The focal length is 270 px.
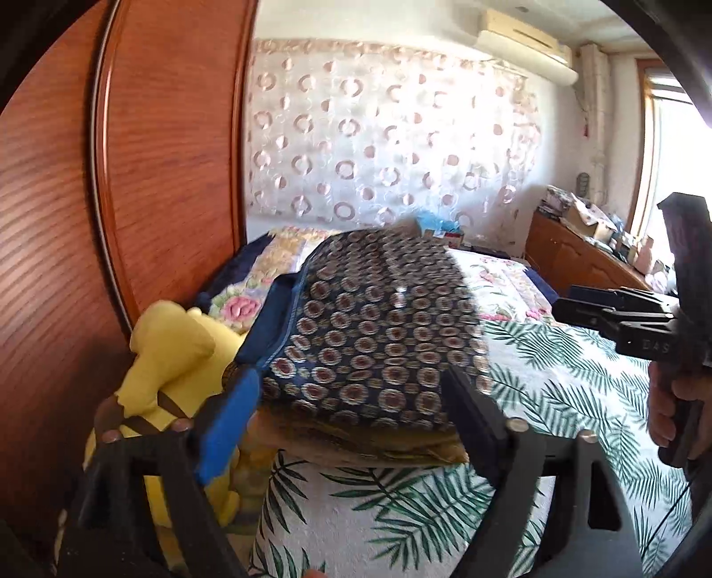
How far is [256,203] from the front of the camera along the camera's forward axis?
189.3 cm

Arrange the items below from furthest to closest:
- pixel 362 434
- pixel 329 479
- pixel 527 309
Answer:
pixel 527 309
pixel 329 479
pixel 362 434

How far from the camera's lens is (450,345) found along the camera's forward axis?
18.3 cm

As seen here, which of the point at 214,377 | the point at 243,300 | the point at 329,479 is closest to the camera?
the point at 329,479

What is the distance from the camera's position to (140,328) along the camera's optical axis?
32.9 cm

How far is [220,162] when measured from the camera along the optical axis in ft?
2.608

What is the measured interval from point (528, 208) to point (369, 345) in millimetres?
2196

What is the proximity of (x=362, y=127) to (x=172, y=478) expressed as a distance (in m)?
1.932

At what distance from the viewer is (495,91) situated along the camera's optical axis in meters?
1.302

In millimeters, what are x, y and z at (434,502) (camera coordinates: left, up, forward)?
(-63, -149, 154)

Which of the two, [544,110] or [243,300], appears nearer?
[243,300]

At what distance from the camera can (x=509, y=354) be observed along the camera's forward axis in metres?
0.300

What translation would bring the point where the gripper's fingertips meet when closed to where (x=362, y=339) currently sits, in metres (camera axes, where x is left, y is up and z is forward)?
(-0.008, 0.008, 0.050)

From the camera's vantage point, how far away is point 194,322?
36.2cm

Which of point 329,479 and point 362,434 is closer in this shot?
point 362,434

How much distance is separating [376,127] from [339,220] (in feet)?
2.368

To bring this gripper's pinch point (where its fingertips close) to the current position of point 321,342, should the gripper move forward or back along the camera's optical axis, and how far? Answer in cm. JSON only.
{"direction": "forward", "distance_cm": 3.8}

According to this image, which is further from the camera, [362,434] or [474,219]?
[474,219]

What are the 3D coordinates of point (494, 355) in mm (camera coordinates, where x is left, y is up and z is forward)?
(-176, -69, 298)

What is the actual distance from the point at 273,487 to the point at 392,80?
2.019 meters

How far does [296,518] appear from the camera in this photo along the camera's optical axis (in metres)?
0.138

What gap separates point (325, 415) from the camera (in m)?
0.136

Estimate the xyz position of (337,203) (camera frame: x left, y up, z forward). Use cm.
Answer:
(8.1, 67.4, 185.8)

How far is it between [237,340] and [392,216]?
1.664 meters

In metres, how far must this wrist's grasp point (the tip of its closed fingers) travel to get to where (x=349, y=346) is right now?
0.042

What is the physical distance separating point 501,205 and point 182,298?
2.046m

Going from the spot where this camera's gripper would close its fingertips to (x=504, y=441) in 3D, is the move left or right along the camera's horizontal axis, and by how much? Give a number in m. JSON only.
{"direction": "right", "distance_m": 0.045}
